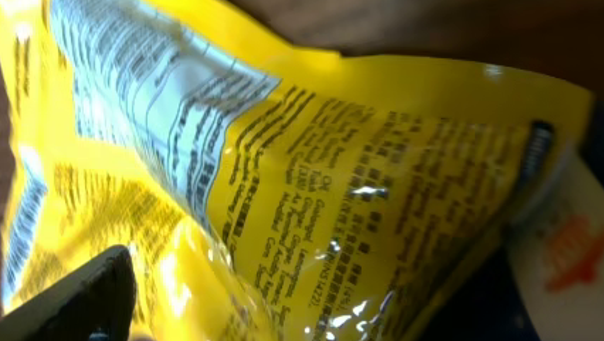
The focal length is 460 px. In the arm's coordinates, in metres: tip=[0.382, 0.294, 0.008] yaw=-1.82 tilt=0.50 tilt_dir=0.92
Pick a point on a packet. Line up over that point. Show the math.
Packet: pixel (311, 179)
Where the gripper would land: (288, 273)
Error right in the picture ≈ 0.007 m
Error up in the picture ≈ 0.025 m
Picture right, in the arm's axes = (cos(yaw), sin(yaw)) = (cos(-1.82), sin(-1.82)) = (-0.247, -0.969)
Picture up, in the arm's axes = (-sin(yaw), cos(yaw)) = (0.969, -0.247)
Move = error right × picture right + error up × picture up = 0.007 × (-0.247, -0.969) + 0.025 × (0.969, -0.247) = (0.022, -0.013) m
Goal = tip + move = (0.382, 0.294) + (0.022, -0.013) = (0.404, 0.281) m
Distance to move = √(0.022² + (-0.013)²) = 0.026 m
Lined up already (within 0.02 m)? 0.026 ≥ 0.02, so no
